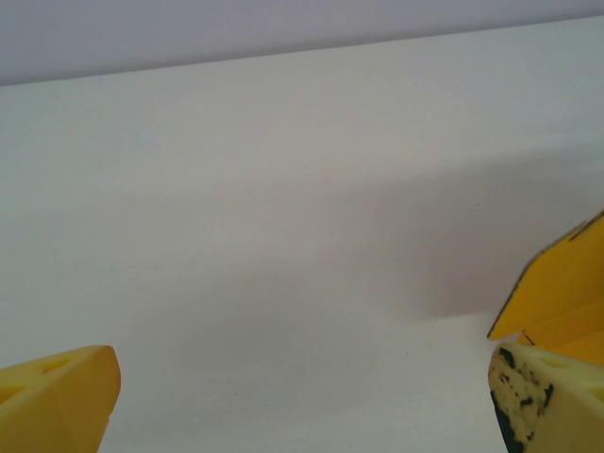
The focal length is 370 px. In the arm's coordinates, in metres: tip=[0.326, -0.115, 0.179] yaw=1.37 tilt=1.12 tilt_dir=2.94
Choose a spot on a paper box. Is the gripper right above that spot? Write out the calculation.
Paper box: at (557, 283)
Spot straight below the gripper: (304, 450)
Offset right in the picture: about 0.153 m
Offset up in the picture: about 0.081 m
Picture right, in the arm's axes = (cos(yaw), sin(yaw)) = (cos(1.37), sin(1.37)) = (0.199, 0.980)
Picture up, in the arm's axes = (-sin(yaw), cos(yaw)) = (-0.980, 0.199)
Move = offset right * picture right + offset up * picture up = 0.153 * (0.199, 0.980) + 0.081 * (-0.980, 0.199) = (-0.049, 0.166) m
Target = tip + move = (0.326, -0.115) + (-0.049, 0.166) = (0.277, 0.051) m
Length of the move = sqrt((-0.049)^2 + 0.166^2) = 0.173 m
Lined up (within 0.02 m)? 0.173 >= 0.02, so no
